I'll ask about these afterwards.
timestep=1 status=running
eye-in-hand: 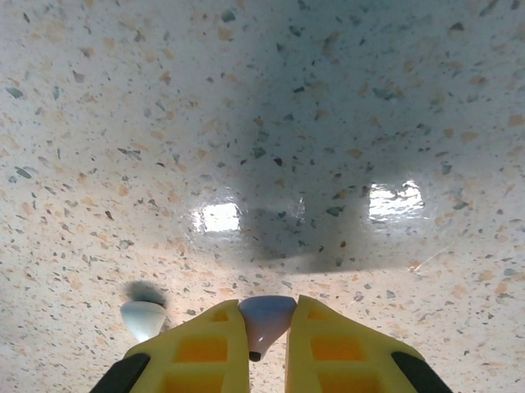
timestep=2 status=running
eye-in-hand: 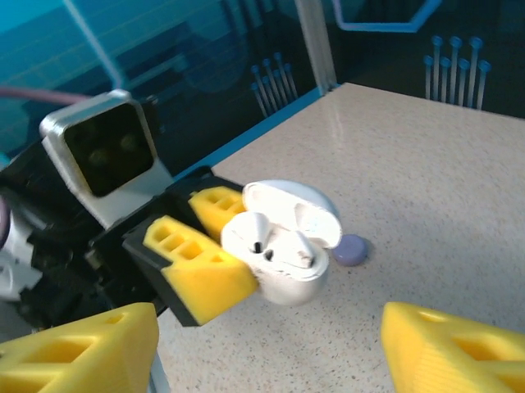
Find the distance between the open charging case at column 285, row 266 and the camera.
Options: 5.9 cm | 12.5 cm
12.5 cm
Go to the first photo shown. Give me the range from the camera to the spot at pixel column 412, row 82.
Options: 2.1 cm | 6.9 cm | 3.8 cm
6.9 cm
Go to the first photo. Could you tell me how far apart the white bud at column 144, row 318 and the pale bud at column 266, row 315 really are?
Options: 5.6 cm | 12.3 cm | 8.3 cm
5.6 cm
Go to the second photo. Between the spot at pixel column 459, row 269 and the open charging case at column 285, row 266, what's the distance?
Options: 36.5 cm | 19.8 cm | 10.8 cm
36.5 cm
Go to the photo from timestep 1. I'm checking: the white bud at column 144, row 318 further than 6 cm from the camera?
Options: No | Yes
Yes
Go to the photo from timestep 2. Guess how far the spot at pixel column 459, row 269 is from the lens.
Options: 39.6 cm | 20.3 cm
39.6 cm
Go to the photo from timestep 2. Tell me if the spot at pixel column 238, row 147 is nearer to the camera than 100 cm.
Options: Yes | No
Yes
